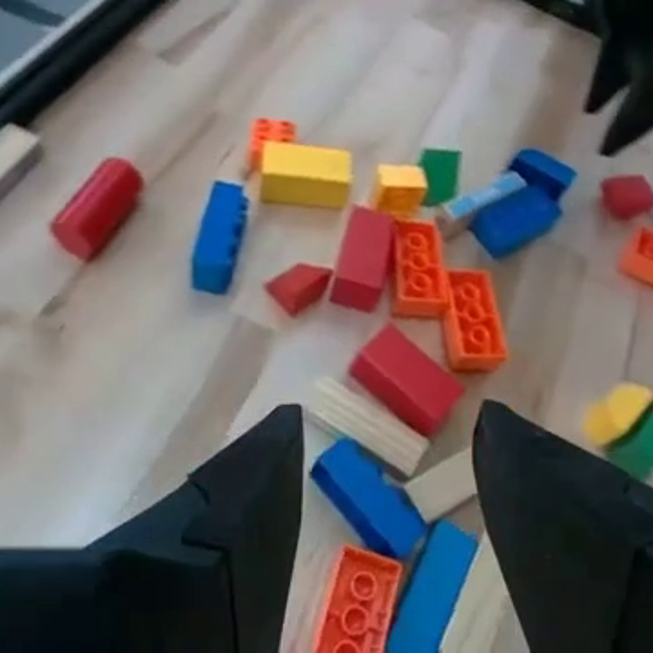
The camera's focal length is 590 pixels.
Input: on the wrist cam picture how far up or down is the blue brick at [363, 499] from where the fingers aim
I need it in cm. No need to be exact.
Output: Nudge it 13 cm down.
Input: Report fingertip-to-orange brick at [354, 599] range. I need it in cm. No need to be exact.
Output: Looks like 21 cm.
Input: Does the TCP fall short of the blue brick at [363, 499] after 8 cm along its heading? Answer yes or no.
Output: Yes.
